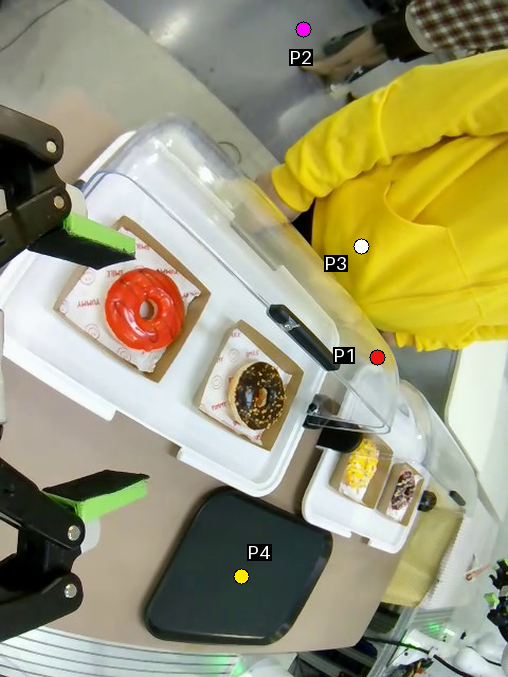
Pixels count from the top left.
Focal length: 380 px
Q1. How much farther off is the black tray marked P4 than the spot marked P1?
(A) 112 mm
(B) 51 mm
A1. (A) 112 mm

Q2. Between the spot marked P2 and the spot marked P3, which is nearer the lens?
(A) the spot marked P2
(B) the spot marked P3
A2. (B) the spot marked P3

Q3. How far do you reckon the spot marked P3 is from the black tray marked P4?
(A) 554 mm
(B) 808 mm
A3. (A) 554 mm

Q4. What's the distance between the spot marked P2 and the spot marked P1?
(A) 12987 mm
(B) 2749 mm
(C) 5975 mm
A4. (B) 2749 mm

